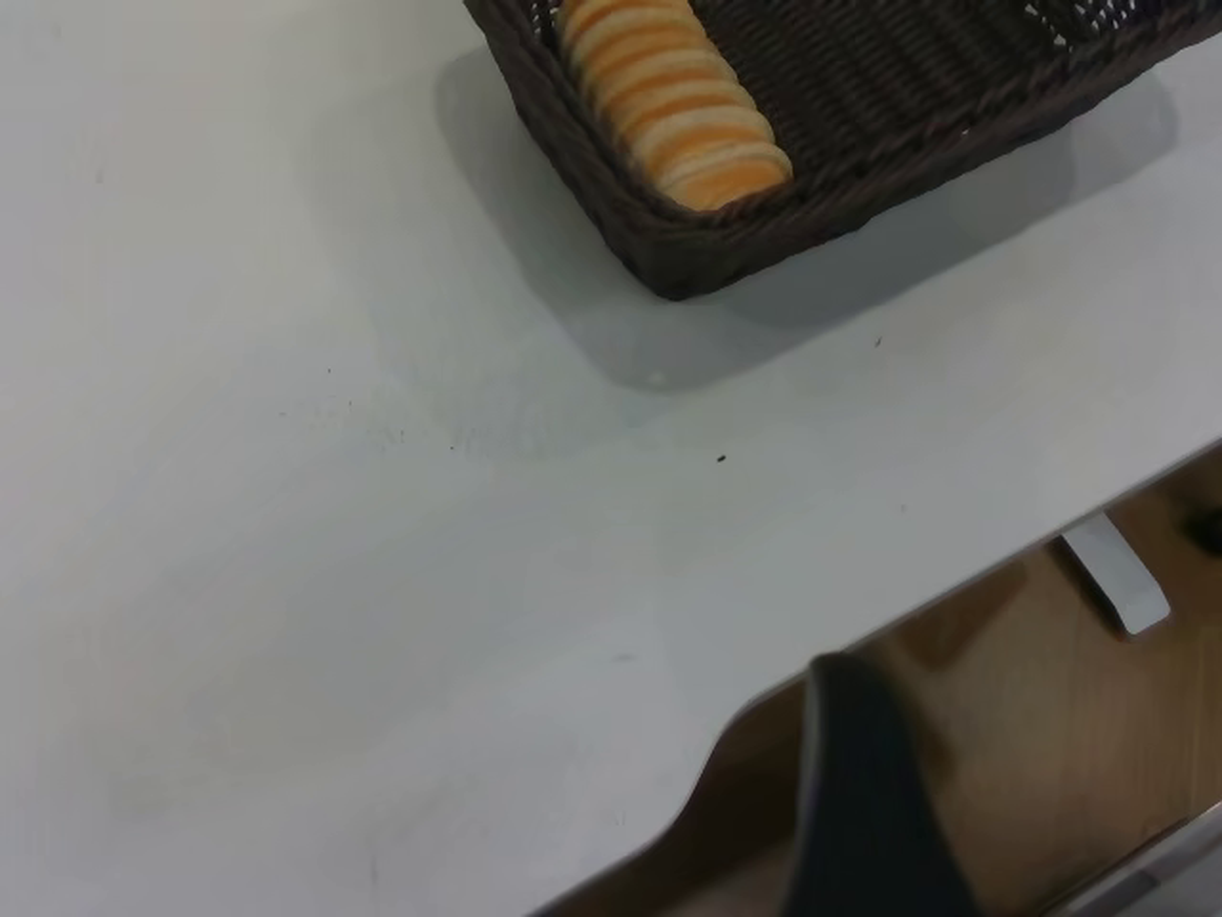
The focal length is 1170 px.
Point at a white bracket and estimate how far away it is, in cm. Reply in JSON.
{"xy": [1117, 572], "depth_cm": 134.9}
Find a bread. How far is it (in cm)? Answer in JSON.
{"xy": [669, 96], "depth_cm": 45.6}
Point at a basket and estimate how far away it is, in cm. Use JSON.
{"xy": [650, 230], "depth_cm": 39.6}
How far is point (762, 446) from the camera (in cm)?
47.1
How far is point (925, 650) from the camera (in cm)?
132.2
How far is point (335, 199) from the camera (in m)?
0.510
